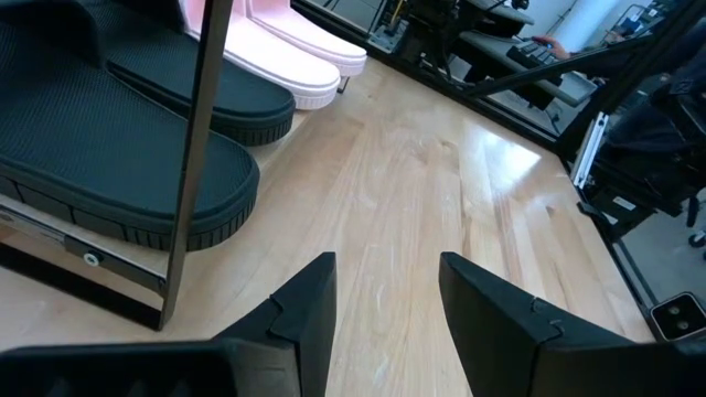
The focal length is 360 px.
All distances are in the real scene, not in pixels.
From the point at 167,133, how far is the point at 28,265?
96mm

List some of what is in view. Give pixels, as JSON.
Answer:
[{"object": "corner rod", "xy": [204, 143]}]

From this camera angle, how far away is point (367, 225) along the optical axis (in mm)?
314

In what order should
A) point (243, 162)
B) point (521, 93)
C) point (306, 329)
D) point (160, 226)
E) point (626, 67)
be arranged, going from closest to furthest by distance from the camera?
1. point (306, 329)
2. point (160, 226)
3. point (243, 162)
4. point (626, 67)
5. point (521, 93)

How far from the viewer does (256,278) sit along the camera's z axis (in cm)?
22.9

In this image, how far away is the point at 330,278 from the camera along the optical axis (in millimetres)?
87

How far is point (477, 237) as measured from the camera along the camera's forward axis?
371mm

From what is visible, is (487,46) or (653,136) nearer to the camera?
(653,136)

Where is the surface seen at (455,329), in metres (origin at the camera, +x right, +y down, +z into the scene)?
(0.026, 0.033, 0.093)

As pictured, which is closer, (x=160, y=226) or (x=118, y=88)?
(x=160, y=226)

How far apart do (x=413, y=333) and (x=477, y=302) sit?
0.594 feet

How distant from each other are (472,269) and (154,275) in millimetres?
147

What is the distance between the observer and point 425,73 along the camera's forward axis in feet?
2.220

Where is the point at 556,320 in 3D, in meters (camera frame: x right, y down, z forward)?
(0.036, 0.021, 0.064)

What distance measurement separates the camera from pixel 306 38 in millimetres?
379

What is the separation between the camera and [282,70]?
30.1 centimetres

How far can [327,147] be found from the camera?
1.249 ft

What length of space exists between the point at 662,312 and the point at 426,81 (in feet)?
1.638
